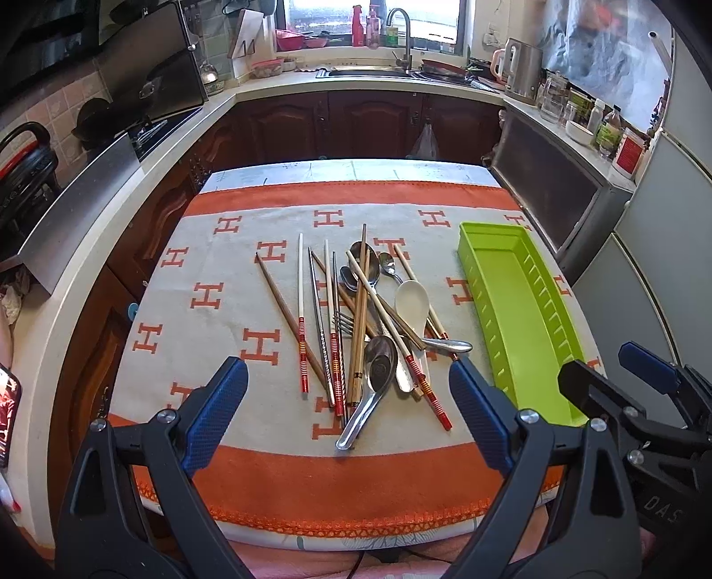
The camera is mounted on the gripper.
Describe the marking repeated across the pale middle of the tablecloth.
Orange H-shaped letters

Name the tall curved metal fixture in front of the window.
A kitchen faucet

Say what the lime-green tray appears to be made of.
The tray appears to be made of plastic.

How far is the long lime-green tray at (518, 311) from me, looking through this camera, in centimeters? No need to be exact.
32 centimetres

